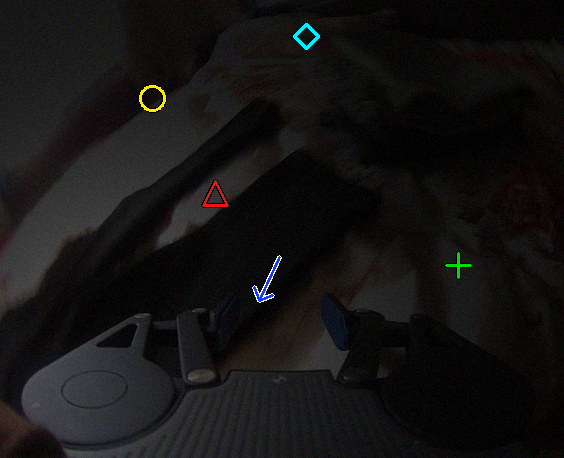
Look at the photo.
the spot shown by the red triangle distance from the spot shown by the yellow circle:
194.6cm
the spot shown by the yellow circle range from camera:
167.6cm
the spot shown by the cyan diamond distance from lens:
53.5cm
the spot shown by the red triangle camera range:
28.8cm
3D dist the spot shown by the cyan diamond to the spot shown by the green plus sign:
67.3cm
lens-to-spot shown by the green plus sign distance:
13.0cm
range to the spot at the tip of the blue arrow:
16.1cm
